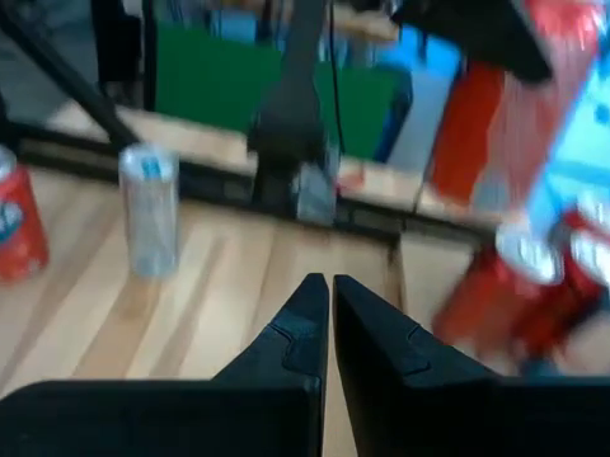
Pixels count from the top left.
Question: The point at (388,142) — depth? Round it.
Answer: Roughly 186 cm.

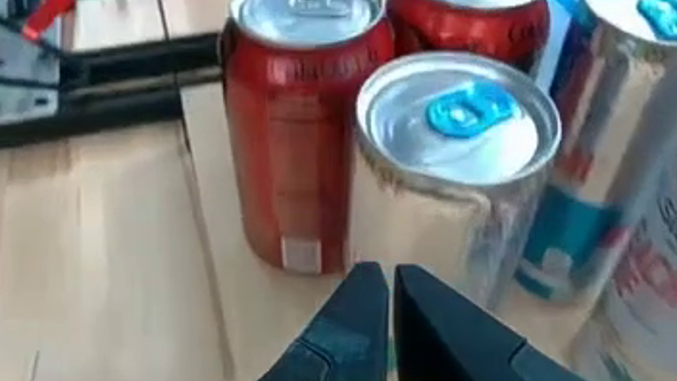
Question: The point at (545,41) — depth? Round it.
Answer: Roughly 24 cm.

